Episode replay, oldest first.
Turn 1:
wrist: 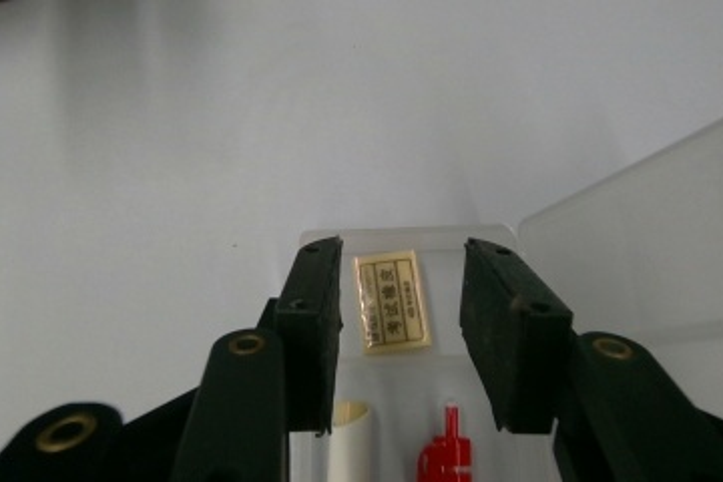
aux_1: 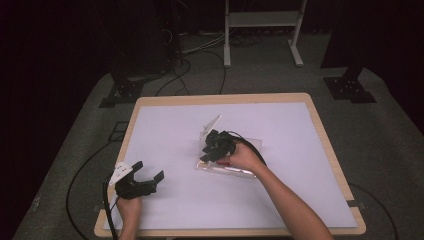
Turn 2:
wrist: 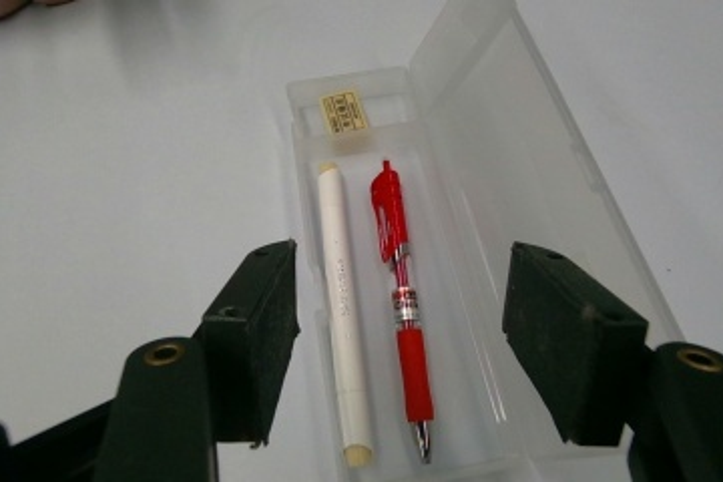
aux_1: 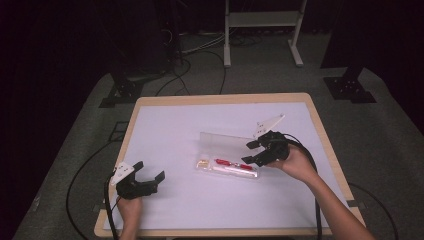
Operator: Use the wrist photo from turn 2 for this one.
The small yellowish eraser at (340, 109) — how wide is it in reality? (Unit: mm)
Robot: The true width of the small yellowish eraser at (340, 109) is 22 millimeters.
